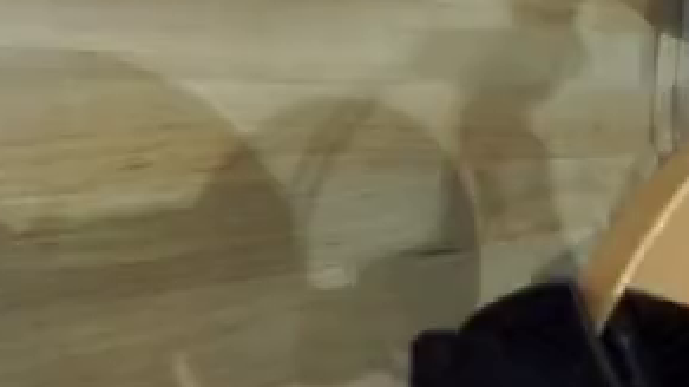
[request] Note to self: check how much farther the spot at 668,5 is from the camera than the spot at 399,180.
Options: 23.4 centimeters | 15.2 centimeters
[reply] 15.2 centimeters
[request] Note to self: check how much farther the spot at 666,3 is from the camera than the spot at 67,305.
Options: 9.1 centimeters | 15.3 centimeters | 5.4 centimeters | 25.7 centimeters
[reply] 25.7 centimeters
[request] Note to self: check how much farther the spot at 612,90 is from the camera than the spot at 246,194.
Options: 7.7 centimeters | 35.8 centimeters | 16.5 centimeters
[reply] 16.5 centimeters
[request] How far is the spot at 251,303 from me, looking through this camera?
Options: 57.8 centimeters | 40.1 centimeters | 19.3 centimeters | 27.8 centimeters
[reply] 40.1 centimeters
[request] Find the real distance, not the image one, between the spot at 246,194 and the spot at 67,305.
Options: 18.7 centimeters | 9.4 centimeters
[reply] 9.4 centimeters
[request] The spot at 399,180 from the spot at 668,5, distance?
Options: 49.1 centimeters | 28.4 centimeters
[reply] 28.4 centimeters
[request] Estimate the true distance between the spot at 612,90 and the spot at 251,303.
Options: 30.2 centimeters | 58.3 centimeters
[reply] 30.2 centimeters
